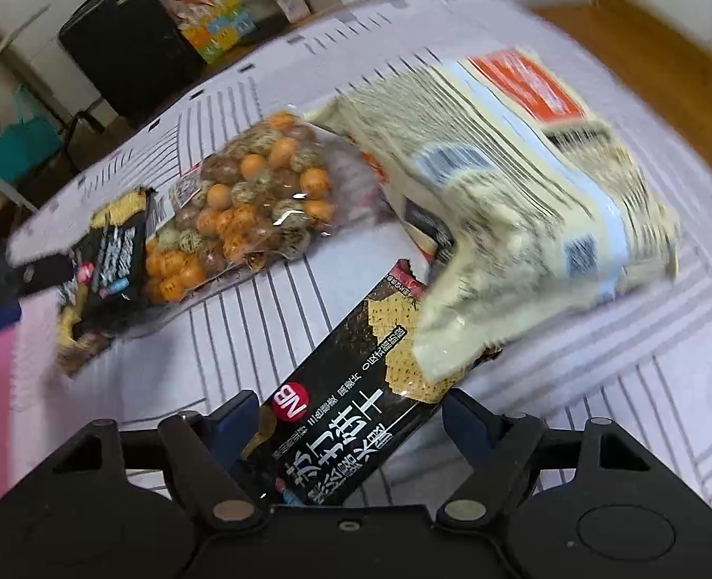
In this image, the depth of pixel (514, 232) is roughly 101 mm.
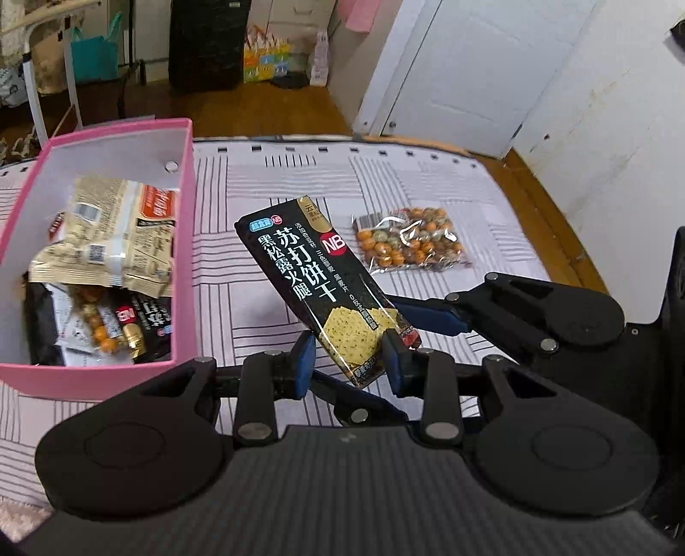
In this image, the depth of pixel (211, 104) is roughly 1238 mm.
